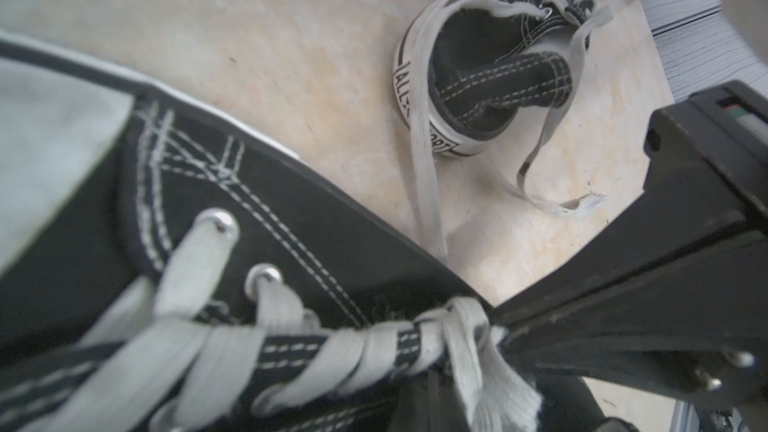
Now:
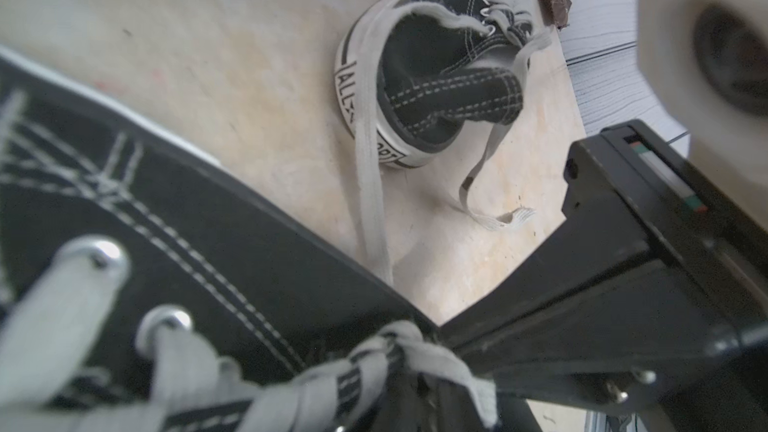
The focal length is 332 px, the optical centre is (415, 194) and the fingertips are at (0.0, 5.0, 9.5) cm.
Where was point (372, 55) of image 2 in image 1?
[423, 54]
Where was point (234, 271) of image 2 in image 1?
[311, 242]
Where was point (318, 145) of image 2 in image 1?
[380, 139]
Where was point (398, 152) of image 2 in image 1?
[451, 141]
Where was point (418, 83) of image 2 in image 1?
[465, 75]
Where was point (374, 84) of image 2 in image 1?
[425, 80]
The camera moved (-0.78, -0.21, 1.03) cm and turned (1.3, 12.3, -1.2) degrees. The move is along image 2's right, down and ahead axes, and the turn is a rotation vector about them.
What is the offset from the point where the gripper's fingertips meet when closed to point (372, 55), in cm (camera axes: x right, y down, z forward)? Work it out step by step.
Match in image 1: (423, 54)
Lens distortion: small
Without the rotation = (423, 54) rotated by (-1.3, -12.3, 1.2) degrees = (354, 60)
Disparity in x = 354 - 372 = -18 px
Pixels from centre = 354 - 415 = -61 px
Depth = (focal length * move right - pixels from centre * move ahead) / disparity = (332 * (-0.78) - (-61) * 1.03) / (-18) = (-258.96 - (-62.83)) / (-18) = -196.13 / (-18) = 10.9 cm
Right of the camera ≈ -1.4 cm
Down from the camera ≈ -4.3 cm
From the fingertips = (right, down, depth) - fingertips = (-1.4, -4.3, 10.9) - (0.0, 5.0, 9.5) = (-1.4, -9.3, 1.4) cm
Would closing now pinch that exact spot? no
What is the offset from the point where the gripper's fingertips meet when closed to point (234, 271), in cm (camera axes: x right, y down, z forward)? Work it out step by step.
Match in image 1: (311, 242)
Lens distortion: small
Without the rotation = (311, 242) rotated by (-1.3, -12.3, 1.2) degrees = (224, 252)
Disparity in y = 252 - 271 = -19 px
Pixels from centre = 252 - 194 = 58 px
Depth = (focal length * move down - pixels from centre * move ahead) / disparity = (332 * (-0.21) - 58 * 1.03) / (-19) = (-69.72 - 59.74) / (-19) = -129.46 / (-19) = 6.8 cm
Right of the camera = (x - centre x) * depth / focal length = (234 - 415) * 6.8 / 332 = -3.7 cm
Down from the camera = (y - centre y) * depth / focal length = (271 - 194) * 6.8 / 332 = 1.6 cm
From the fingertips = (right, down, depth) - fingertips = (-3.7, 1.6, 6.8) - (0.0, 5.0, 9.5) = (-3.7, -3.4, -2.7) cm
Would closing now pinch that exact spot? no
